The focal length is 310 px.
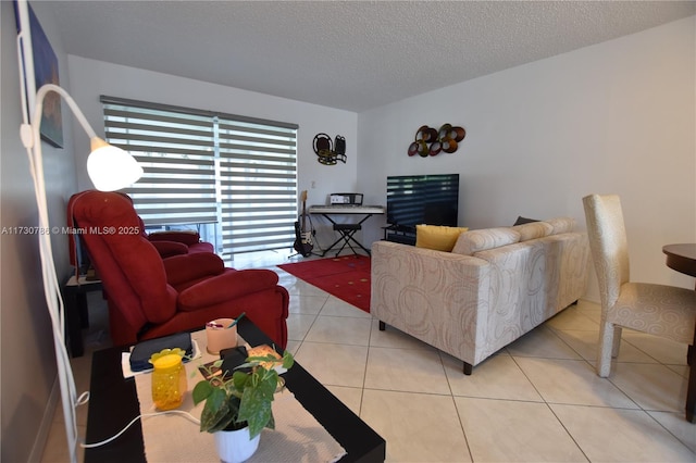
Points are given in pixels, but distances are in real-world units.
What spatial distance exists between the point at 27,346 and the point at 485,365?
220 cm

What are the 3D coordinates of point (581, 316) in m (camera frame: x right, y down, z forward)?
(1.92, 0.70, 2.57)

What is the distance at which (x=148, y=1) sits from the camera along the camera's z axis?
87.1 inches

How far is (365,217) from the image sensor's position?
4863 mm

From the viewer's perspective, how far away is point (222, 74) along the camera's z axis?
356 centimetres

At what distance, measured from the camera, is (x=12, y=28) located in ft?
4.23

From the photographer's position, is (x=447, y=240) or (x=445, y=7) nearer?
(x=447, y=240)

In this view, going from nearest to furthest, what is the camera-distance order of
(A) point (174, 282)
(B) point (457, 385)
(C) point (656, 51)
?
(B) point (457, 385), (A) point (174, 282), (C) point (656, 51)

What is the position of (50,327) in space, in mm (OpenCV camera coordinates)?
(-1547, 501, 1622)

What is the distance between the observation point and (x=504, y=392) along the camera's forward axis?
160 centimetres

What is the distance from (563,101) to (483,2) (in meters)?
1.38

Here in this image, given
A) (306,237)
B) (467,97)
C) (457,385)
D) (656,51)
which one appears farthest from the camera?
(306,237)

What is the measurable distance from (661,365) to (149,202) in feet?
15.2

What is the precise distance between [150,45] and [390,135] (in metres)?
3.07

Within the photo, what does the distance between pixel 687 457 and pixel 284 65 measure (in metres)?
3.91

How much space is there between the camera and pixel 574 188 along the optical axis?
2.93m

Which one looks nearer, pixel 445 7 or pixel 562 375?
pixel 562 375

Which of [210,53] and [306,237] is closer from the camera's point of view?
[210,53]

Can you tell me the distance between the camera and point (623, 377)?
1737mm

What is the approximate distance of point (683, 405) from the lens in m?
1.51

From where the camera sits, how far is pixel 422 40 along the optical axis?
2734 mm

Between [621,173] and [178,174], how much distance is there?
451 centimetres

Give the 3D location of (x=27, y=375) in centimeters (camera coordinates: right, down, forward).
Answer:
(-124, 56, 121)
